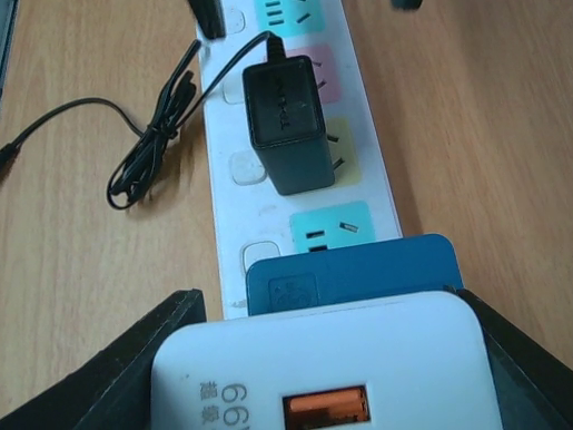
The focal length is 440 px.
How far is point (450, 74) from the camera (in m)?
0.25
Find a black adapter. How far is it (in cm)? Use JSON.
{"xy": [284, 109], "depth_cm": 15.1}
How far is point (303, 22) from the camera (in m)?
0.22
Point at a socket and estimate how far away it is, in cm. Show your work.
Position in the image: (338, 226)
Opposite edges: (293, 235), (371, 220)
Apparent size = sqrt((371 - 293)**2 + (235 - 220)**2) = 79 px
Physical size ~ 3.3 cm
Depth = focal length * physical size / apparent size = 440 * 3.3 / 79 = 18.4 cm
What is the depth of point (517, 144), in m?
0.23
